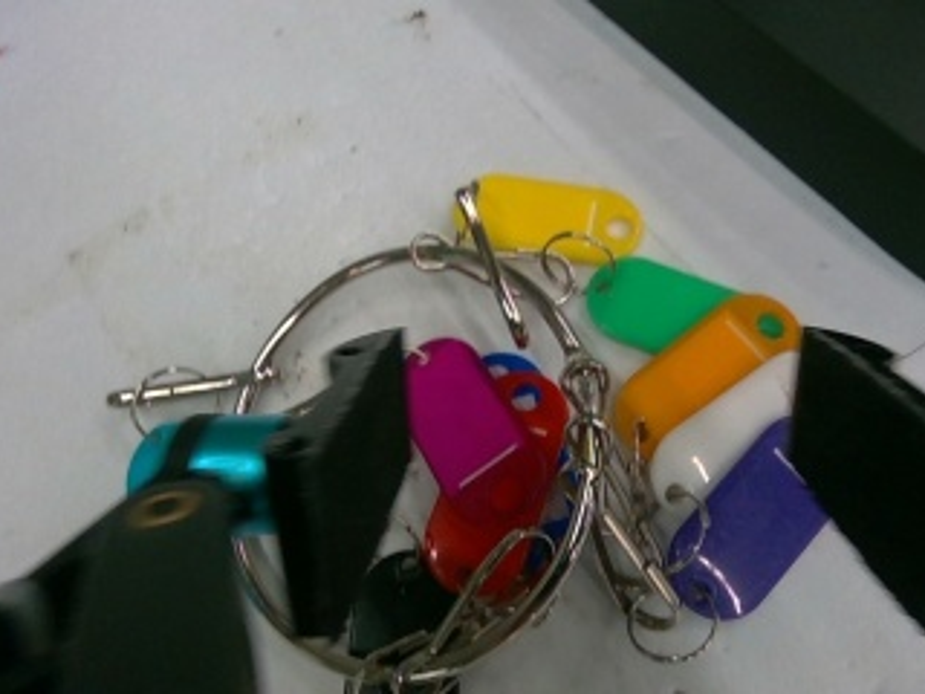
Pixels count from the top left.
**Question:** If you packed items into a bag while scanning the picture left to right, would the white tag located at (715, 420) go in after the yellow tag located at (547, 215)? Format: JSON
**Answer:** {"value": "yes"}

**Question:** To drag a selection box from the center of the yellow tag located at (547, 215) to the center of the white tag located at (715, 420) in top-origin pixel coordinates, would the y displacement be negative or positive? Format: JSON
**Answer:** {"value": "positive"}

**Question:** In an unmirrored copy of the camera image, which side of the white tag located at (715, 420) would the yellow tag located at (547, 215) appear on: right or left? Format: JSON
**Answer:** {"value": "left"}

